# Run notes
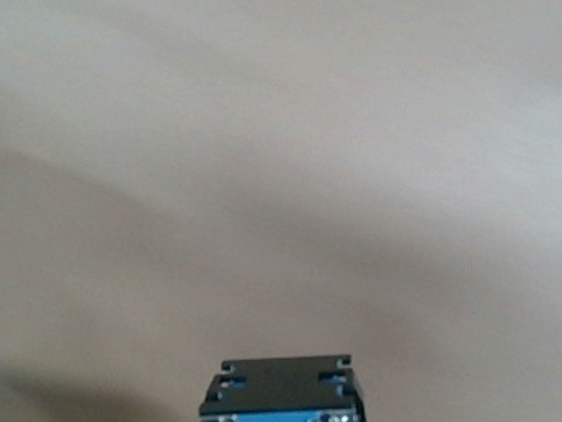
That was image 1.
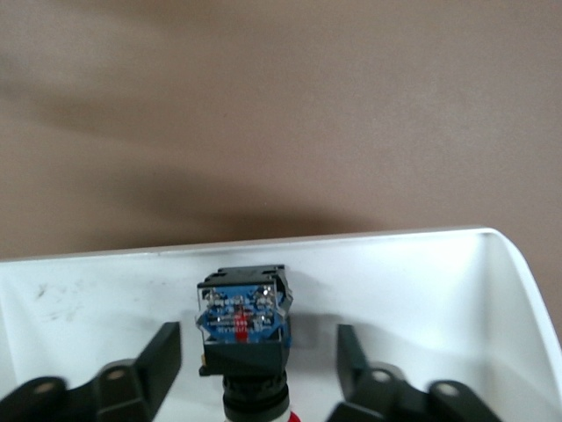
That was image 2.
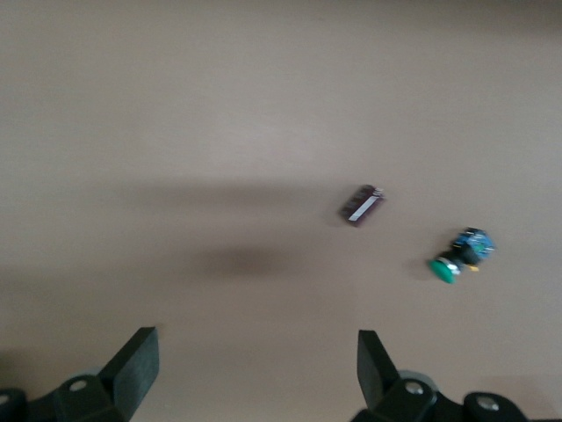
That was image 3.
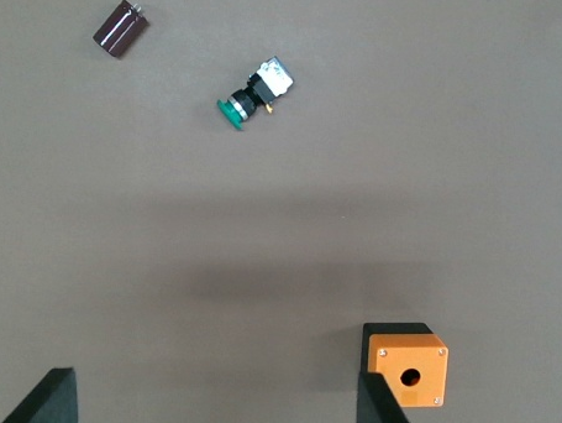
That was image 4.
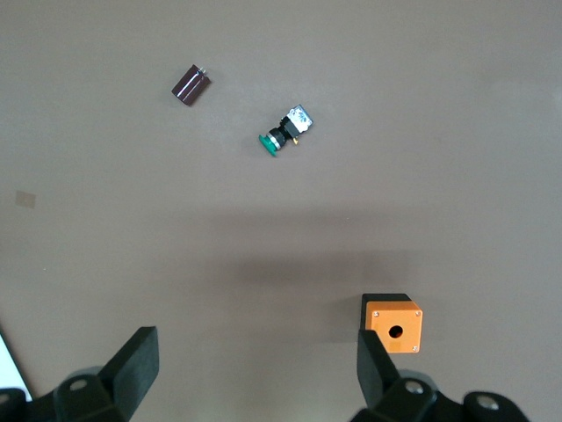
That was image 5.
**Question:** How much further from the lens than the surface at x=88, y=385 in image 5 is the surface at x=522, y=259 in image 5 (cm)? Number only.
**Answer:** 45.9

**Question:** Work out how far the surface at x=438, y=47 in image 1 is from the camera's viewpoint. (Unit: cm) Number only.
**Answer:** 36.4

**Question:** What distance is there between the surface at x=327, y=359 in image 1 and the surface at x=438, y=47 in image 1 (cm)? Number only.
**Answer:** 25.8

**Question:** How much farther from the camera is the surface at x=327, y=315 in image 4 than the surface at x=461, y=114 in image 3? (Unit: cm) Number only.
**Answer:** 13.3

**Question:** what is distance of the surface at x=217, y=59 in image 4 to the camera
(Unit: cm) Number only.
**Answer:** 50.3

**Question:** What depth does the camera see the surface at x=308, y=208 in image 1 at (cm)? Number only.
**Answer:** 39.1

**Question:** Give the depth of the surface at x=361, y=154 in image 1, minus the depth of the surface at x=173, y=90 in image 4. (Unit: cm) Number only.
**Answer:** -12.6

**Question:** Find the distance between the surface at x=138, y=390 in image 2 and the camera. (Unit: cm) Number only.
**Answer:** 10.5

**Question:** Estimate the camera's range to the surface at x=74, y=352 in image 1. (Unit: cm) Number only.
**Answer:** 44.2

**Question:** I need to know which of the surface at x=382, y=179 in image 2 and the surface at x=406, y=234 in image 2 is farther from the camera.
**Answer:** surface at x=382, y=179 in image 2

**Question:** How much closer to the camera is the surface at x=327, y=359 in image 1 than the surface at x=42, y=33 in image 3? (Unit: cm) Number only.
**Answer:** 23.2

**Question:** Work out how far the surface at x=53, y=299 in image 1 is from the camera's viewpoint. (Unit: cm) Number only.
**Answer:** 44.5

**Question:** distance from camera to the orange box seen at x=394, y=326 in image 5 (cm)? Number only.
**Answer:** 51.6

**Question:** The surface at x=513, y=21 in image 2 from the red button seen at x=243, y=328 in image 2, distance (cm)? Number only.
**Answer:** 29.8

